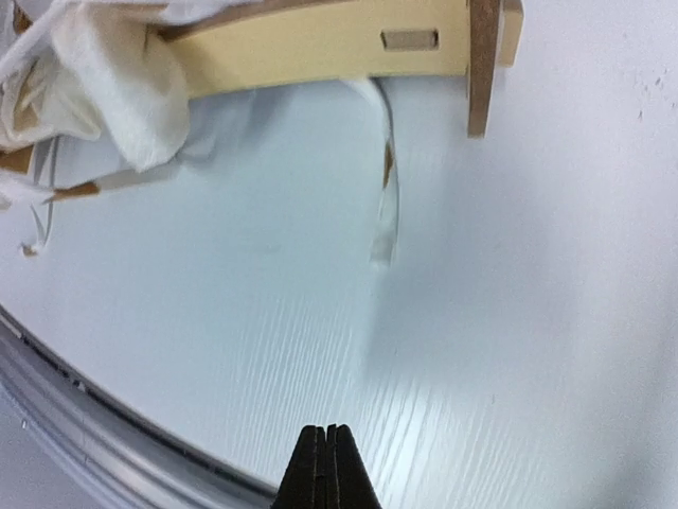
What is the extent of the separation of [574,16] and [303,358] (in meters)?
0.276

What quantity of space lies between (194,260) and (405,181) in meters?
0.143

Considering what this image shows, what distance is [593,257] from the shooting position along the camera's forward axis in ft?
0.516

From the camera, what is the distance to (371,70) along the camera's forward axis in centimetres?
14.6

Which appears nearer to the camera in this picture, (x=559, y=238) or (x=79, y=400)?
(x=559, y=238)

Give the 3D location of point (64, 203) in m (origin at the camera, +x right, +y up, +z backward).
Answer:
(-0.264, 0.052, -0.291)

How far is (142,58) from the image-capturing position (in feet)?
0.412

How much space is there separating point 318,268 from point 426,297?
6.2 centimetres

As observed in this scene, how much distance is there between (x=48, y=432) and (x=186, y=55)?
0.380m

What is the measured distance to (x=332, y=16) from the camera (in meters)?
0.118

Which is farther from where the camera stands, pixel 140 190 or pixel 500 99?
pixel 140 190

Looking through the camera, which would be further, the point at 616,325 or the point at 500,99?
the point at 500,99

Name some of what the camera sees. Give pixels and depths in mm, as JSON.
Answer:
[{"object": "worktop", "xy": [477, 318], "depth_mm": 175}]

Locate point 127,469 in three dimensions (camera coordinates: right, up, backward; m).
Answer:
(-0.166, -0.175, -0.230)

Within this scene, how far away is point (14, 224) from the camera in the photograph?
33.0 centimetres

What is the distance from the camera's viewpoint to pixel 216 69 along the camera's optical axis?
0.517 feet

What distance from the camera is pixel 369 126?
0.657 ft

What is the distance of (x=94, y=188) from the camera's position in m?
0.274
